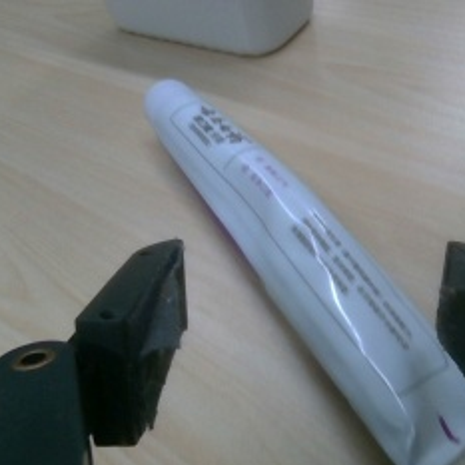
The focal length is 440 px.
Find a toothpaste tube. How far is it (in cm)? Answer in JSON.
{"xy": [362, 328], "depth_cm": 12.1}
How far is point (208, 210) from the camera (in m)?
0.193
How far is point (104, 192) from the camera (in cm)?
21.0
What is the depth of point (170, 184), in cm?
20.7
